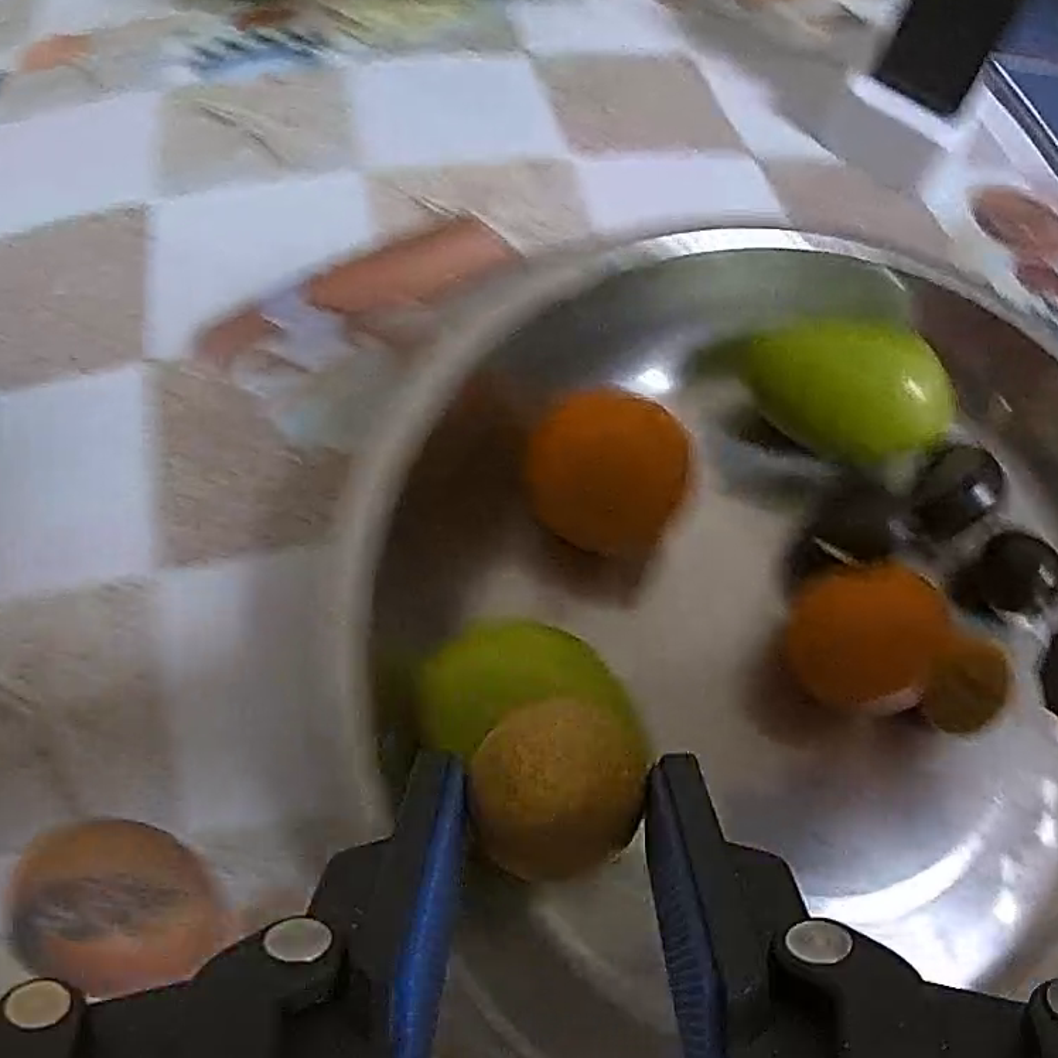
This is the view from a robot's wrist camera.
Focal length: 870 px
With y growing downward, would a filter keeping objects whose y is smaller than the y of the small yellow-brown fruit at (557, 780) keep the small round yellow-orange fruit at (604, 467)?
Answer:
Yes
Someone ordered these by distance from the lens, farthest first: the small yellow-brown fruit at (557, 780), then the small round yellow-orange fruit at (604, 467). Is that wrong or correct?
Answer:
Wrong
